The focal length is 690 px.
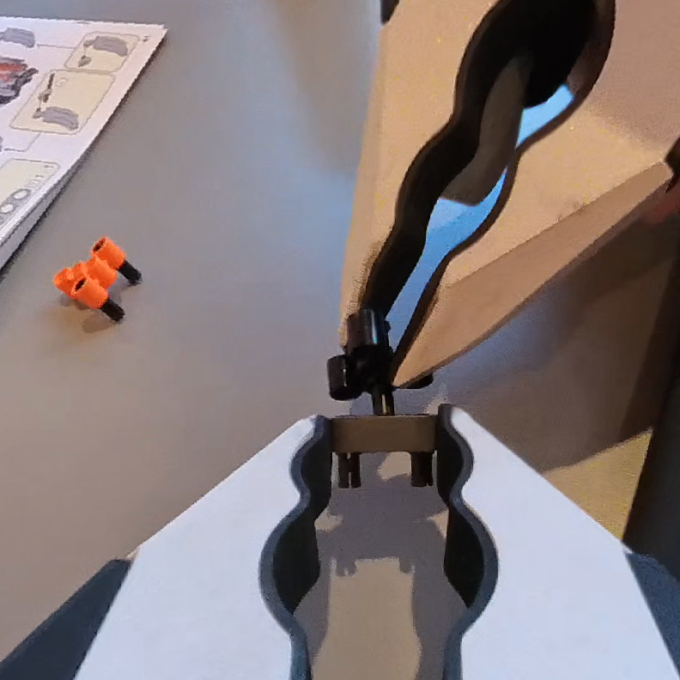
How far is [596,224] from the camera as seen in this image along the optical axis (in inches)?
5.22

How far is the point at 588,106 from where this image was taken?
0.134m

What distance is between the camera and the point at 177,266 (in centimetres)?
25.1

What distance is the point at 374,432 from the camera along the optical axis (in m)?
0.145

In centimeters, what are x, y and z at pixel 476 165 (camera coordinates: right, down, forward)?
(3.4, -4.0, 17.9)

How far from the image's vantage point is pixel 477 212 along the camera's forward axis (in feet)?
0.799

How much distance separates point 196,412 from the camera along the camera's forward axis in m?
0.213

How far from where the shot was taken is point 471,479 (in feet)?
0.351

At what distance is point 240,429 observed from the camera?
206 mm

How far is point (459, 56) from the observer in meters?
0.145
